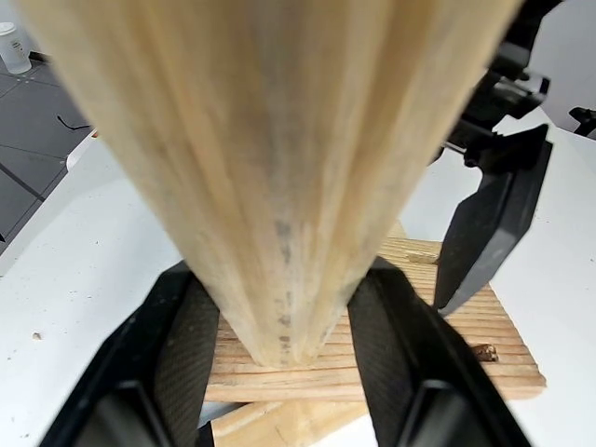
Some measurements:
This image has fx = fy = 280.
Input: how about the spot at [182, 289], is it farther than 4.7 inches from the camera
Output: No.
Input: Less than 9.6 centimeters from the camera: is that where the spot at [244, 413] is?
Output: No.
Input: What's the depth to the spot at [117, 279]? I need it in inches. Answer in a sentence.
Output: The spot at [117, 279] lies at roughly 8.5 inches from the camera.
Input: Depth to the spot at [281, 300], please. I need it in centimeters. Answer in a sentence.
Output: The camera is separated from the spot at [281, 300] by 7.1 centimeters.
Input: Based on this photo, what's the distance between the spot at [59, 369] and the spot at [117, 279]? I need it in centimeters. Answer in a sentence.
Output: The actual distance between the spot at [59, 369] and the spot at [117, 279] is close to 6.6 centimeters.
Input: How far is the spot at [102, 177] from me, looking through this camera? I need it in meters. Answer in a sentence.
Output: Seen from the camera, the spot at [102, 177] lies at a depth of 0.271 meters.
